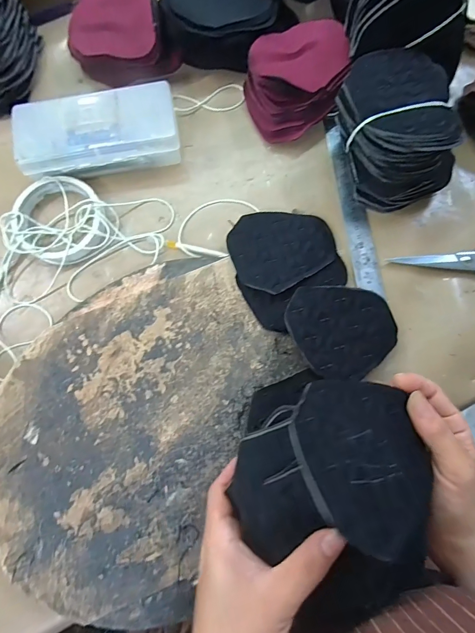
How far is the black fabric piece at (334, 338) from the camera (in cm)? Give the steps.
Edge pixels: (287, 330), (397, 330)
Actual size ≈ 10.1 cm
Apparent size = 397 − 287 = 110 px
Focal length ≈ 360 px
Depth = focal length × actual size / apparent size = 360 × 10.1 / 110 = 33.1 cm
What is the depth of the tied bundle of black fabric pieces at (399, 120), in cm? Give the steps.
Edge pixels: (398, 48), (398, 210)
Actual size ≈ 16.0 cm
Apparent size = 210 − 48 = 162 px
Depth = focal length × actual size / apparent size = 360 × 16.0 / 162 = 35.6 cm
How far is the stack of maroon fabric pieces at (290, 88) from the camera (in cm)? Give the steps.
Edge pixels: (296, 24), (296, 139)
Actual size ≈ 12.5 cm
Apparent size = 139 − 24 = 115 px
Depth = focal length × actual size / apparent size = 360 × 12.5 / 115 = 39.1 cm
